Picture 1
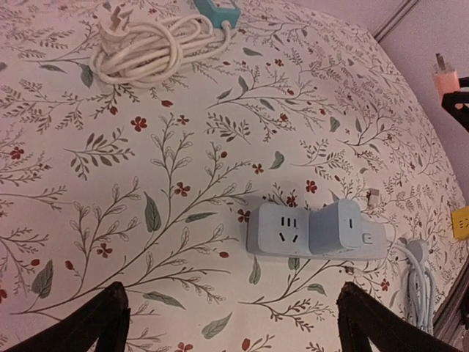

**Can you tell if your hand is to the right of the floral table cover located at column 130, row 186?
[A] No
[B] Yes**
B

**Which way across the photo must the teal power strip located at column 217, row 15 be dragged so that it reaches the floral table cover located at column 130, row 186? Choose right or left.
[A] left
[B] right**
A

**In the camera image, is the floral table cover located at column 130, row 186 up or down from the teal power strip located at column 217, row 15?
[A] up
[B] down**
B

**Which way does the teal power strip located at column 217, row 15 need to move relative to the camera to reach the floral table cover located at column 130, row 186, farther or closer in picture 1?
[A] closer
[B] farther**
A

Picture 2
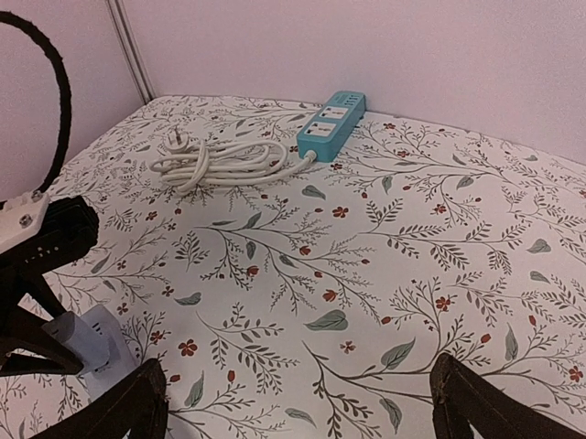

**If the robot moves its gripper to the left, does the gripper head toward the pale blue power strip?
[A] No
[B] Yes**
A

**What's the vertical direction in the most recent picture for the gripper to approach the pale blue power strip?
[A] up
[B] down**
A

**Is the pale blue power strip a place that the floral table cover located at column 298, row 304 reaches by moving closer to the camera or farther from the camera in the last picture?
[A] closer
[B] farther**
B

